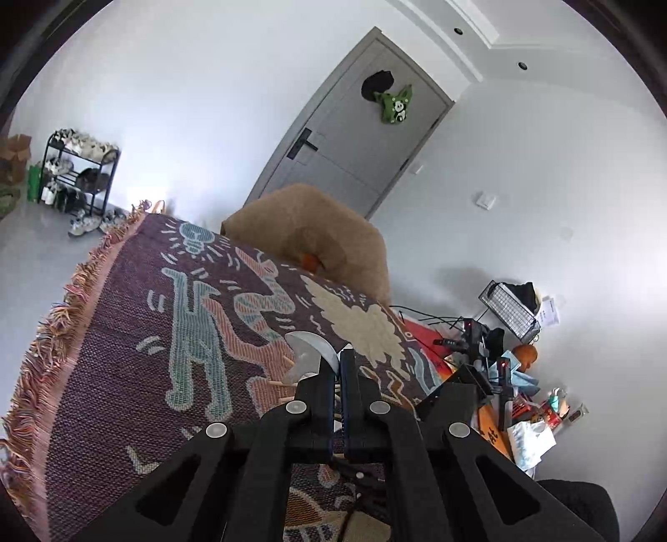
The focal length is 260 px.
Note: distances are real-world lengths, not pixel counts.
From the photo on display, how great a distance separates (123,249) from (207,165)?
1.401 meters

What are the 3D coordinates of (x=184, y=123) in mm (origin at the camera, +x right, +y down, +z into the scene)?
(-931, -1025, 1129)

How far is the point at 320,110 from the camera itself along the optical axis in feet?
4.415

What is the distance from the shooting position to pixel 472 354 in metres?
0.653

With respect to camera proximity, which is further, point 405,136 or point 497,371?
point 405,136

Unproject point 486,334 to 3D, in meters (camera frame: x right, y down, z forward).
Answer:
(0.528, 0.156, 0.782)

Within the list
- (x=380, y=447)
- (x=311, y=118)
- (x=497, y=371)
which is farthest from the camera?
(x=311, y=118)

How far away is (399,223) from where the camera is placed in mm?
1630

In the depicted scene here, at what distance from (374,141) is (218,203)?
1.154 m

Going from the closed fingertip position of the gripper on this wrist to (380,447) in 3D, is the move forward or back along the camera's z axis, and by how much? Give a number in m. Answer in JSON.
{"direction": "back", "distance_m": 0.065}

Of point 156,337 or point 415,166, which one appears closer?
point 156,337

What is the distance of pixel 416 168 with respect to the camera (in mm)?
1651

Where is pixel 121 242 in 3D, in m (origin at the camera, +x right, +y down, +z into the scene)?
(-0.320, -0.071, 0.278)

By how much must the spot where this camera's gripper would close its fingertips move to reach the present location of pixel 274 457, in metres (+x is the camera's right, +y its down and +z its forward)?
(-0.016, 0.011, -0.073)

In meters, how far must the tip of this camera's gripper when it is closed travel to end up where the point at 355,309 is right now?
0.477

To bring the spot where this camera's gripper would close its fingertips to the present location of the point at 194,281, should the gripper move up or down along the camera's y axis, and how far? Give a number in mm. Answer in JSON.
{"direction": "up", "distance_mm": 48}

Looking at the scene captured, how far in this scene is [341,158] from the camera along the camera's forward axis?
5.220ft

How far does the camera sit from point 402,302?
1.391 m

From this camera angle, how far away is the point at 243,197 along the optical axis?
1.563 meters

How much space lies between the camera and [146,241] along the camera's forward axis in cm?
32.5

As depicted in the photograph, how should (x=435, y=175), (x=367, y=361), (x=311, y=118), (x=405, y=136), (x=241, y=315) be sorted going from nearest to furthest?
(x=241, y=315), (x=367, y=361), (x=311, y=118), (x=435, y=175), (x=405, y=136)

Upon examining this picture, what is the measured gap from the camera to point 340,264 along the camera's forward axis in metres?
0.820

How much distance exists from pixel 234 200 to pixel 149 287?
1483 millimetres

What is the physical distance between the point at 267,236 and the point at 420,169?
4.557 feet

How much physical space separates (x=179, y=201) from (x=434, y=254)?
1.641m

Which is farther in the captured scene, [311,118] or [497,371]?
[311,118]

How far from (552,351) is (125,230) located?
4.046 feet
